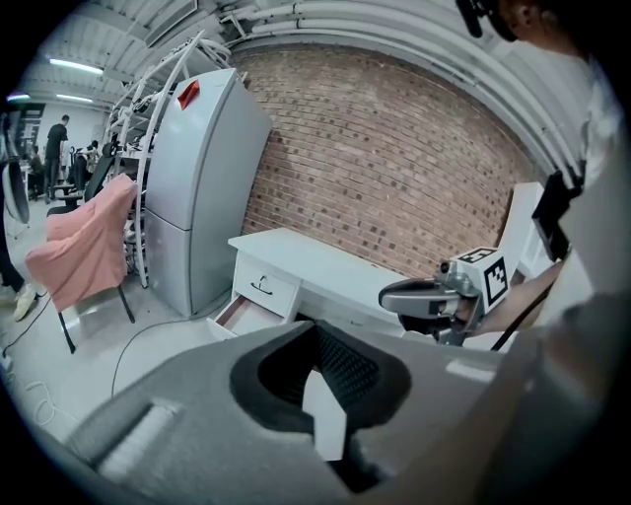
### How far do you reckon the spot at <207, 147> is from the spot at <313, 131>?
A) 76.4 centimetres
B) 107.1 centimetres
A

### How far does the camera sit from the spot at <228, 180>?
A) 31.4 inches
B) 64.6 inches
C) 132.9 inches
A

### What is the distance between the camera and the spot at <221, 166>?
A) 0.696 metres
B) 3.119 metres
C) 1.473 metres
A

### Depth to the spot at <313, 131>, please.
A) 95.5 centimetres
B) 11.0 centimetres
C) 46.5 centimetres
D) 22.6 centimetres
A

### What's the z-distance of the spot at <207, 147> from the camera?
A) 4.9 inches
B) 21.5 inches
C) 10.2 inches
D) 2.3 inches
B

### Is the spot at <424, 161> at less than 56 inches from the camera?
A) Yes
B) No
A

